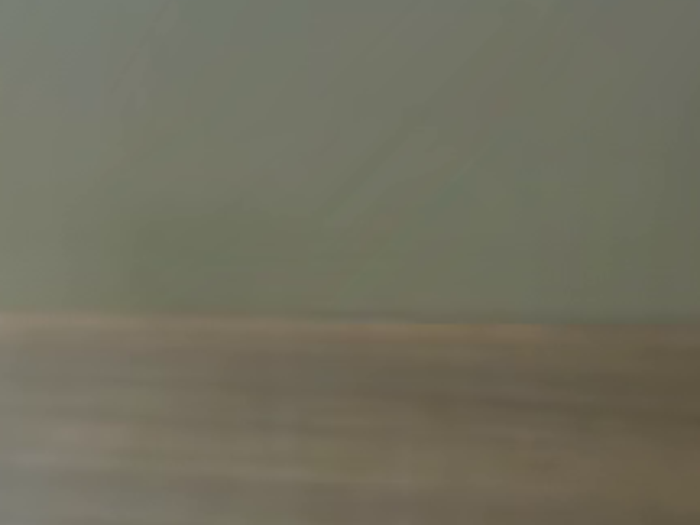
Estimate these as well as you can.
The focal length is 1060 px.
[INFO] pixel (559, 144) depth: 24 inches
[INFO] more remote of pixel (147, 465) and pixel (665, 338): pixel (665, 338)
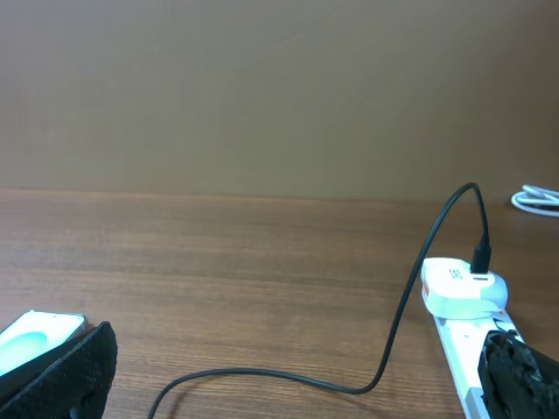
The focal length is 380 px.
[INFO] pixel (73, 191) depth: 27 inches
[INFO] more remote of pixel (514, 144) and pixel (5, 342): pixel (514, 144)
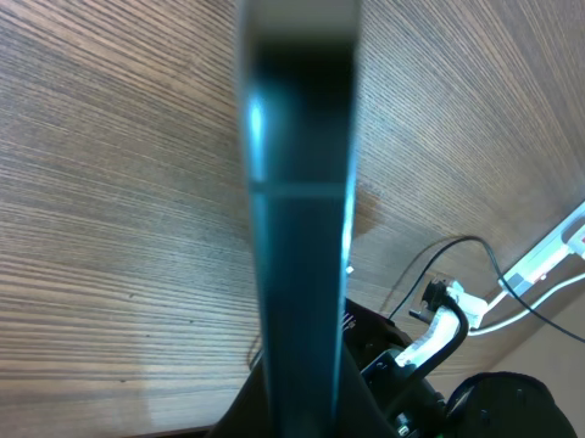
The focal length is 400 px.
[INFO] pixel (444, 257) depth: 17 inches
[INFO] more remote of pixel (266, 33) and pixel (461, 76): pixel (461, 76)
